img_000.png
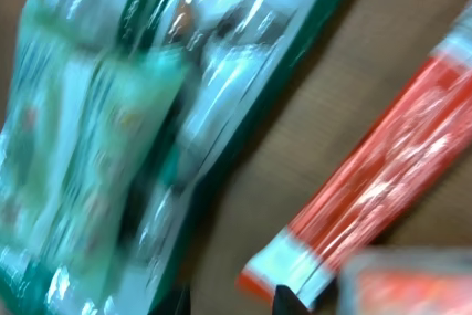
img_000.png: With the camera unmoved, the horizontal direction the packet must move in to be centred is left.
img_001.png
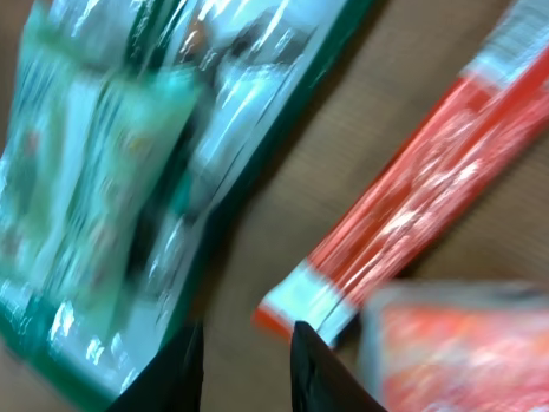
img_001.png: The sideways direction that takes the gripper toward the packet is right.
